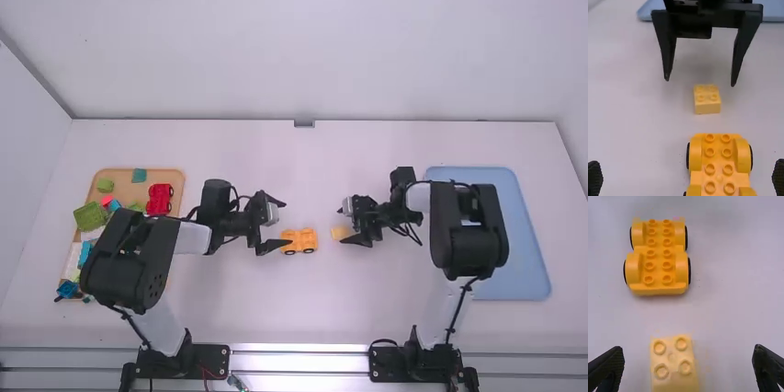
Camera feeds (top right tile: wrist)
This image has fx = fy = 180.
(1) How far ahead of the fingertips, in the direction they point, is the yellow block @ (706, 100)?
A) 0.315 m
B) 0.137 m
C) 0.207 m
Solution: B) 0.137 m
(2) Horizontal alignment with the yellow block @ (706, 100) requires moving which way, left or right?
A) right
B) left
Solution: A) right
